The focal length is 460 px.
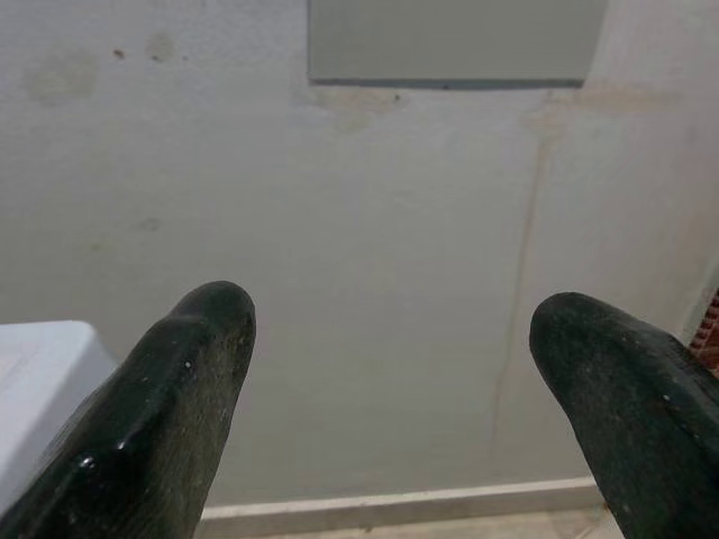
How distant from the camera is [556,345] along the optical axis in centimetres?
9.4

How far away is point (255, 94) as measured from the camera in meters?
0.45

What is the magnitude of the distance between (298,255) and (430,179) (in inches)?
7.13

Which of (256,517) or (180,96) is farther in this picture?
(256,517)

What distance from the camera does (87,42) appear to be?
421 millimetres

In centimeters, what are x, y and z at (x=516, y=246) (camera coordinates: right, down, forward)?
(19.4, -2.8, 58.1)

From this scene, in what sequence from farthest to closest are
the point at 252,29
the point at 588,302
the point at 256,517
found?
the point at 256,517
the point at 252,29
the point at 588,302

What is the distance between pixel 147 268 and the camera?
54.8 centimetres

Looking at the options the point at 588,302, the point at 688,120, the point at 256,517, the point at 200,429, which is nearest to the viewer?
the point at 200,429

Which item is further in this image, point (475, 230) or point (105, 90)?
point (475, 230)

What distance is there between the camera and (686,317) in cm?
66.9

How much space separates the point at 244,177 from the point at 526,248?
1.167 ft

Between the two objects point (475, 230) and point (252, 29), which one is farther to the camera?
point (475, 230)

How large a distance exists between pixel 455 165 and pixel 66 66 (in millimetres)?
401

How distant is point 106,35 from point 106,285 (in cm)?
28.4

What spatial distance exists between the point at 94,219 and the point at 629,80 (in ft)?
1.97

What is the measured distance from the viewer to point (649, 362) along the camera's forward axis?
0.07 meters

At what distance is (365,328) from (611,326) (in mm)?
552

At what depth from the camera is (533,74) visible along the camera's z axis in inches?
18.42

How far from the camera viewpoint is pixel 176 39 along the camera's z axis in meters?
0.42

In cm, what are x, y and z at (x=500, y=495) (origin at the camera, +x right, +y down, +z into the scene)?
(25.7, 42.7, 85.5)

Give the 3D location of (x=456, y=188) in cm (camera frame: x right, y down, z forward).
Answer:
(10.7, -9.3, 52.9)

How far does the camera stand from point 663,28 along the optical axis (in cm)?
45.7
